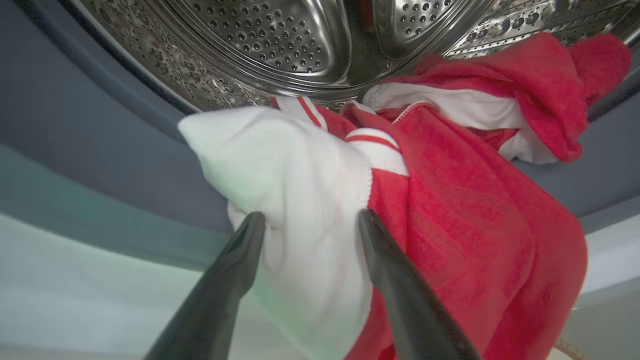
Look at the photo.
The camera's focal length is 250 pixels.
**Question:** Is pixel <43, 189> less than 20 centimeters out from the lens? True or false?
**Answer:** True.

**Question:** Quick check: how far is pixel <44, 179> from pixel <43, 189>? Answer in a sentence.
**Answer:** I'd say 0.4 centimeters.

**Question:** How far away from the viewer does pixel <44, 179> sit? Tell me briefly.
**Answer:** Around 8.1 centimeters.

